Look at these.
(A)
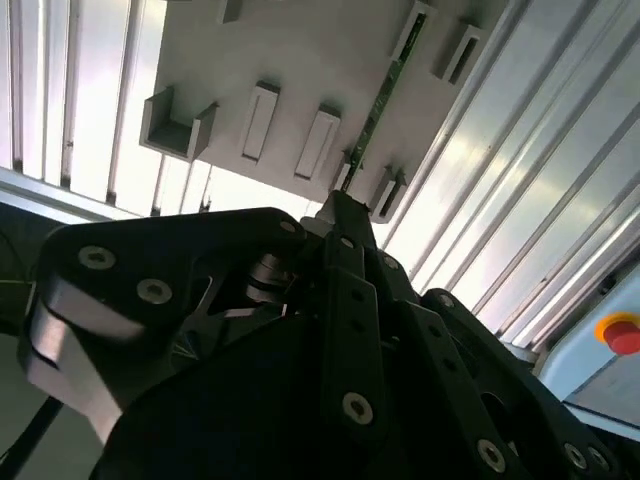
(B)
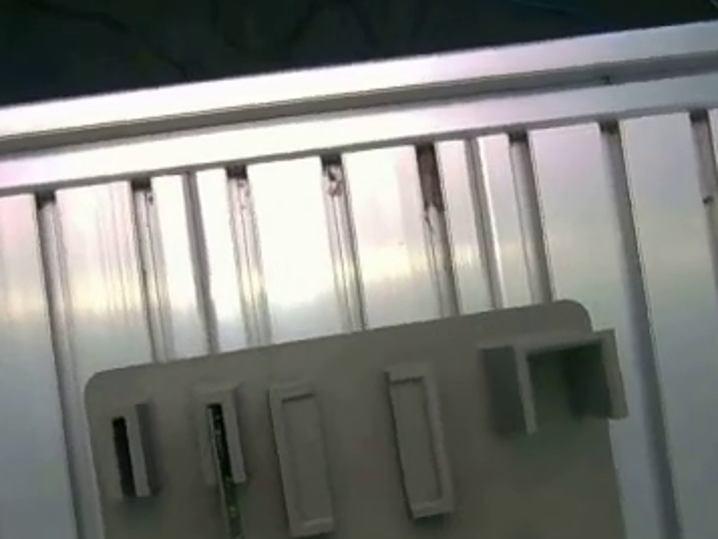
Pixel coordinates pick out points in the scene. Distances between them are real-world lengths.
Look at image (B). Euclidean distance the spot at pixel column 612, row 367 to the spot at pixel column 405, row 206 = 10.5 centimetres
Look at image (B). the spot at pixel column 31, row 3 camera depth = 118.9 centimetres
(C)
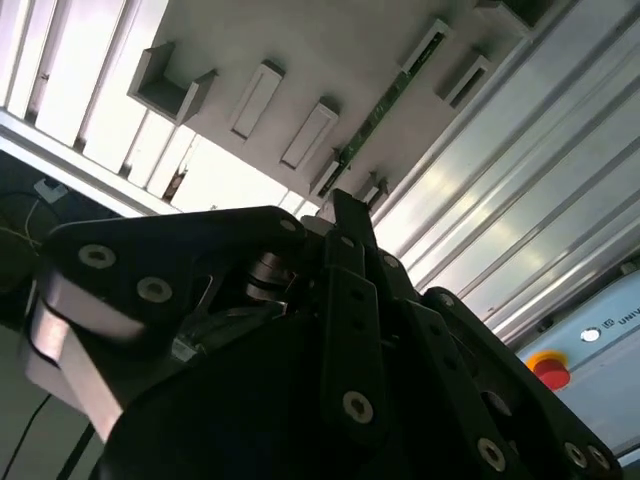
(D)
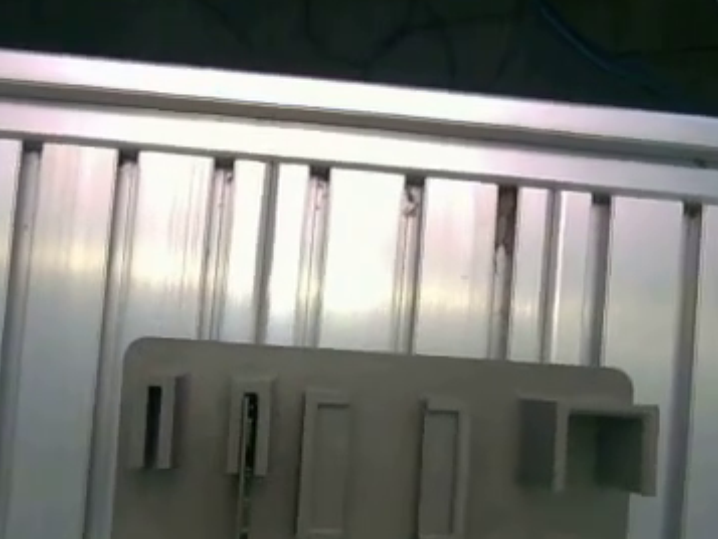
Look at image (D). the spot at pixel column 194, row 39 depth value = 121.2 centimetres
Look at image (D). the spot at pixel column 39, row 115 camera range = 32.6 centimetres
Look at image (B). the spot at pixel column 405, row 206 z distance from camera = 34.0 centimetres
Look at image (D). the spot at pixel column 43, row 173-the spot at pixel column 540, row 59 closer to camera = the spot at pixel column 43, row 173
